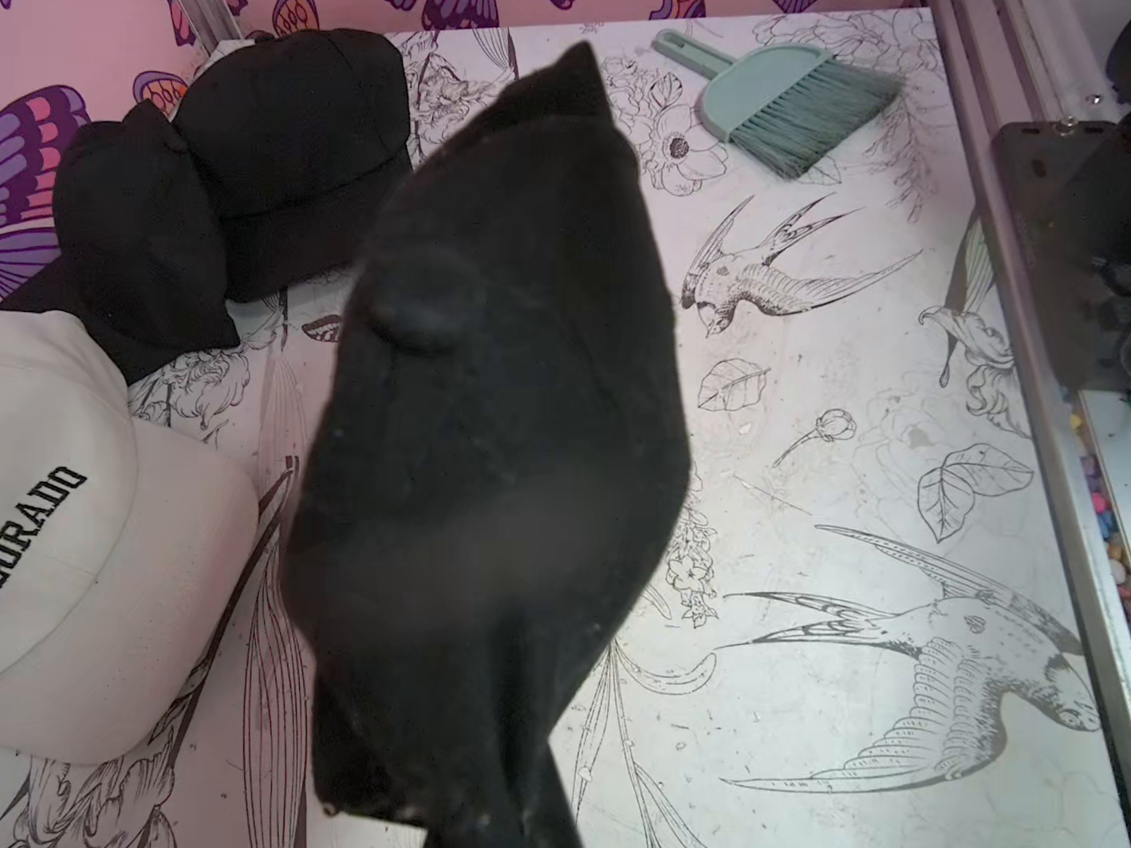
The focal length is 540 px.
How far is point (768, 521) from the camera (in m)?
0.29
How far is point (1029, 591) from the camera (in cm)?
26.1
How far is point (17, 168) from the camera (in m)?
0.46
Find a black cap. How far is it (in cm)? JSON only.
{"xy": [293, 113], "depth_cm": 38.1}
